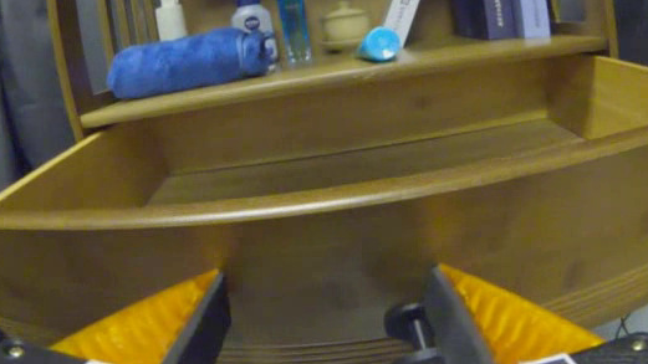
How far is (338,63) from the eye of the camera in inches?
15.83

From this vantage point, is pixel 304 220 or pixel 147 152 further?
pixel 147 152

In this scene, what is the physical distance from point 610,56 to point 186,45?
432 millimetres

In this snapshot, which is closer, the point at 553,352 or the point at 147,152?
the point at 553,352

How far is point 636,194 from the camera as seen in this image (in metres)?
0.142

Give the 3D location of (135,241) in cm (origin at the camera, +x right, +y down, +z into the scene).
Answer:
(-7.5, 2.9, 14.9)

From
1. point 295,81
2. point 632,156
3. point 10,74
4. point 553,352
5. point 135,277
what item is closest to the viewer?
point 553,352

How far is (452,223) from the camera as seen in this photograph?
0.144 m

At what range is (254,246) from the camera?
148mm

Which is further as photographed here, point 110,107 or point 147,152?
point 147,152

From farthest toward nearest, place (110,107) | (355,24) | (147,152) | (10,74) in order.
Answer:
(10,74), (355,24), (147,152), (110,107)

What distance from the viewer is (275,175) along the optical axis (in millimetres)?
449

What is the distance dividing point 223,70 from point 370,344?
0.319m

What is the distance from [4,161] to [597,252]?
0.861m

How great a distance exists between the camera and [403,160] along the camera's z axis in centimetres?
42.5

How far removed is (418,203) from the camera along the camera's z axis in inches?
5.49

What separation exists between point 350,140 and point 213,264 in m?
0.341

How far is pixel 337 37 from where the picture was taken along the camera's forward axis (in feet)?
1.787

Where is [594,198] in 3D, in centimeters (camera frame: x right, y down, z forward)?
(11.0, 1.2, 14.1)

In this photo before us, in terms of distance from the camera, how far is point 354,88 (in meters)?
0.442

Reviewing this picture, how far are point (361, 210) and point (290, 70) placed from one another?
0.322 metres

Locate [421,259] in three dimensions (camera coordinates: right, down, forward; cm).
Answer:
(3.7, 3.5, 15.2)

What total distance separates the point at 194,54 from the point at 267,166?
0.568ft
